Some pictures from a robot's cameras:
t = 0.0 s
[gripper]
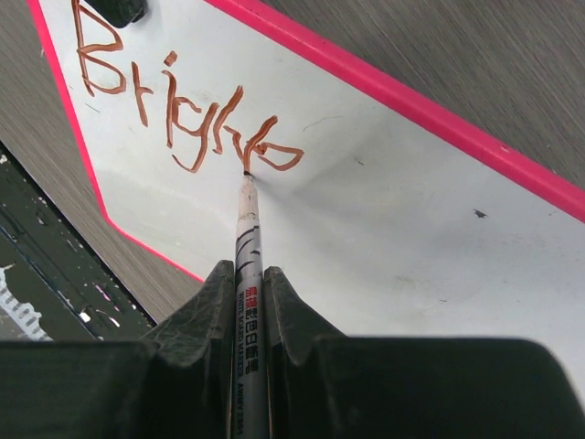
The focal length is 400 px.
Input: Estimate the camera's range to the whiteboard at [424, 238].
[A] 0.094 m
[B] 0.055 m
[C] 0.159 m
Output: [C]
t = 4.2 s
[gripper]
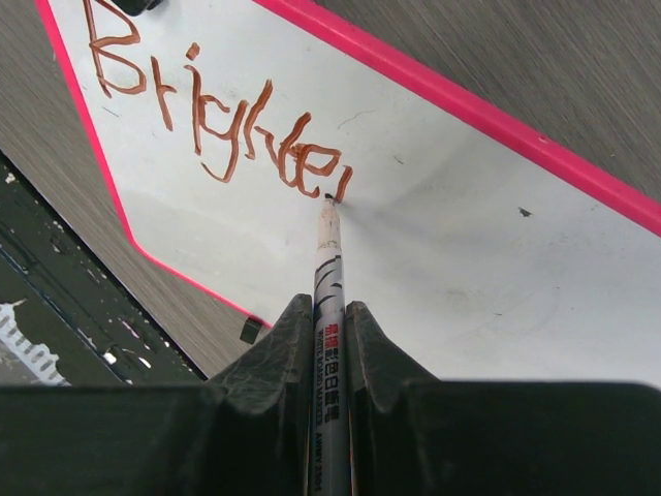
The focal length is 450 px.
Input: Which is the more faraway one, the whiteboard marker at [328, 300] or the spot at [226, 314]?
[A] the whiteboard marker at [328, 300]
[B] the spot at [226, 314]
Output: [B]
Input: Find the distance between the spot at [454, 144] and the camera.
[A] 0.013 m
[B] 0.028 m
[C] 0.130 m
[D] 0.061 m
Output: [C]
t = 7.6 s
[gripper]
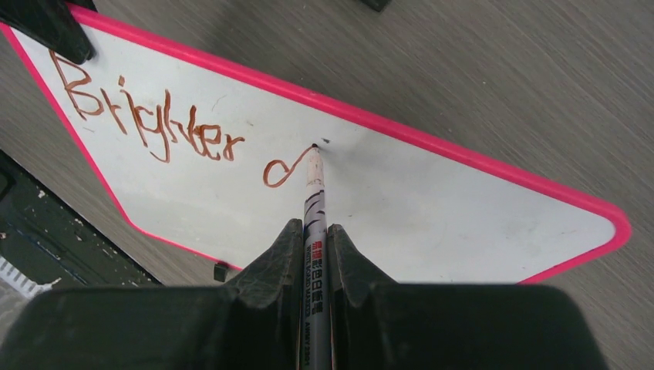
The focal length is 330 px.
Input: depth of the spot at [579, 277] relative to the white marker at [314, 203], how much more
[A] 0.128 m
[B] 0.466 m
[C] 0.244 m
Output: [C]
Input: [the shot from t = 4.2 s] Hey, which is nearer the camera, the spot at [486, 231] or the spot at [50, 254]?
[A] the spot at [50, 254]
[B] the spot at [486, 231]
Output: [B]
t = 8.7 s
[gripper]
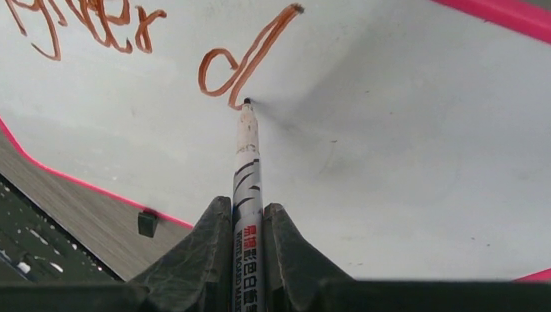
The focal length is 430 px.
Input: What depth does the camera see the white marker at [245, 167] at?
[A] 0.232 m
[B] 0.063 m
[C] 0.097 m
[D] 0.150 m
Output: [D]
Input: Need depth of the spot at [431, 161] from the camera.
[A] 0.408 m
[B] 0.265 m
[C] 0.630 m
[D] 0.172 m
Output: [D]
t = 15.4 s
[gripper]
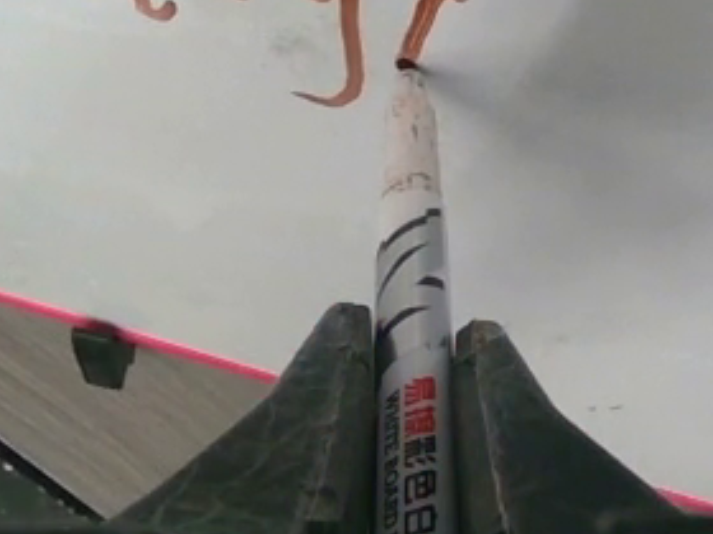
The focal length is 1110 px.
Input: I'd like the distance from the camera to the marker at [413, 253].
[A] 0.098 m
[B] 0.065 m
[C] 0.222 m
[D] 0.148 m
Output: [D]
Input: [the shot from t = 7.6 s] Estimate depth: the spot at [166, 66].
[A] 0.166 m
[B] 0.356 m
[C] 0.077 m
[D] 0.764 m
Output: [A]
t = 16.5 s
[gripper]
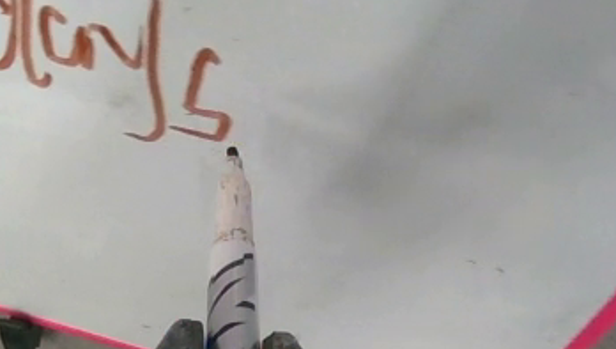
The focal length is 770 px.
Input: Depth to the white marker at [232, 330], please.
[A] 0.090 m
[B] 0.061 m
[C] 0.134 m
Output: [C]
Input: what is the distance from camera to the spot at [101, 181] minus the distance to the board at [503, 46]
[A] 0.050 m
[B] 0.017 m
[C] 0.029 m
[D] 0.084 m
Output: [D]
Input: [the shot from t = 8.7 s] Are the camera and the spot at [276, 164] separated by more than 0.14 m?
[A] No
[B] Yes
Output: [B]
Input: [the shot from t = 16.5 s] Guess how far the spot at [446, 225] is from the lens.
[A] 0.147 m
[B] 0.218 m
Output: [B]
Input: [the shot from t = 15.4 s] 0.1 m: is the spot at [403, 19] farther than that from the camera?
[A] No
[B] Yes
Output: [B]
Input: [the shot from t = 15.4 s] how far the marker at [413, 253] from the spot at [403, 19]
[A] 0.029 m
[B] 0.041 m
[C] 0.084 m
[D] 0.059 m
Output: [B]
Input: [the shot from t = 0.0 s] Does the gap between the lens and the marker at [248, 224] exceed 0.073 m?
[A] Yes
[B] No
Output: [A]
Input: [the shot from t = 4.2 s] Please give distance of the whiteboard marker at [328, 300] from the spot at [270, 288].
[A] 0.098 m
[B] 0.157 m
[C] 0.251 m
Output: [B]
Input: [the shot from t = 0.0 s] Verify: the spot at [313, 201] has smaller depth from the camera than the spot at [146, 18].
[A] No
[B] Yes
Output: [A]
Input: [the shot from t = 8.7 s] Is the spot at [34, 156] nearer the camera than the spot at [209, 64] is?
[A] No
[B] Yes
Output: [A]
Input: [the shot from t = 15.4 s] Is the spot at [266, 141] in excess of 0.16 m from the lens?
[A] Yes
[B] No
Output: [A]
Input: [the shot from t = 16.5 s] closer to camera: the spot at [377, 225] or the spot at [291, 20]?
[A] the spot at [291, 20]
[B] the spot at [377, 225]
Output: [A]
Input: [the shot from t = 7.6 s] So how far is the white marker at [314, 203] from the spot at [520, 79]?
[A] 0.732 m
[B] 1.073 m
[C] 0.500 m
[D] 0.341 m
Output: [D]
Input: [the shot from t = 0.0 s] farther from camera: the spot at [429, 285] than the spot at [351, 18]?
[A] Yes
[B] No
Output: [B]
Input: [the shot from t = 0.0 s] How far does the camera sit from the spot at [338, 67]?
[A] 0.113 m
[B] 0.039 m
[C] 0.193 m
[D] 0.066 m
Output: [A]
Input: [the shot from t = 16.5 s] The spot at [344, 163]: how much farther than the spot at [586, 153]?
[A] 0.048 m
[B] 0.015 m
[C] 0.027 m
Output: [C]
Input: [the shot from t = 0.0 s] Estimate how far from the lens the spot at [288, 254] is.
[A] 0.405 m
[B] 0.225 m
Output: [B]
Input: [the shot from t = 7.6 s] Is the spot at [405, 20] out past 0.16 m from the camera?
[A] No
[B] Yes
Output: [B]
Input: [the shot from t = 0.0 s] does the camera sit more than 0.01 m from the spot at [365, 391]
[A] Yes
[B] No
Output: [A]
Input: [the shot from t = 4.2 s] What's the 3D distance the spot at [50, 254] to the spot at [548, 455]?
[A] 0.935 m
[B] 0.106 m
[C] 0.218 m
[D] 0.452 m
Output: [D]
